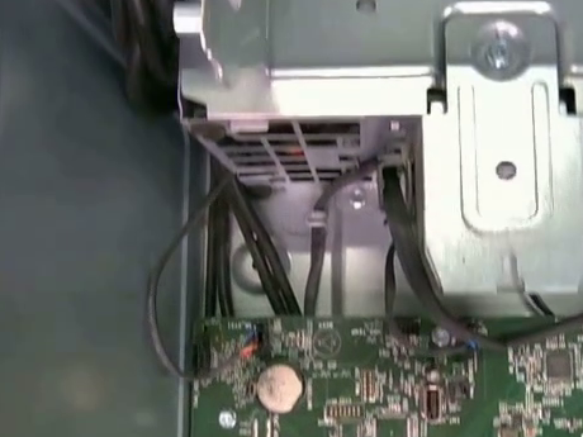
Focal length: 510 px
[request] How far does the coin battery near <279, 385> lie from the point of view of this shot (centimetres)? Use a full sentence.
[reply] The distance from the camera to the coin battery near <279, 385> is 21.6 centimetres.
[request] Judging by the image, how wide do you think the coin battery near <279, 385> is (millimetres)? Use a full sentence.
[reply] The width of the coin battery near <279, 385> is 19 millimetres.
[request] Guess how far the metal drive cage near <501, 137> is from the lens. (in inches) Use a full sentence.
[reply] The metal drive cage near <501, 137> has a depth from the camera of 5.8 inches.
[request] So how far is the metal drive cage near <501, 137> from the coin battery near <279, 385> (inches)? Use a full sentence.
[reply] Measured point to point, the metal drive cage near <501, 137> and the coin battery near <279, 385> are 5.4 inches apart.
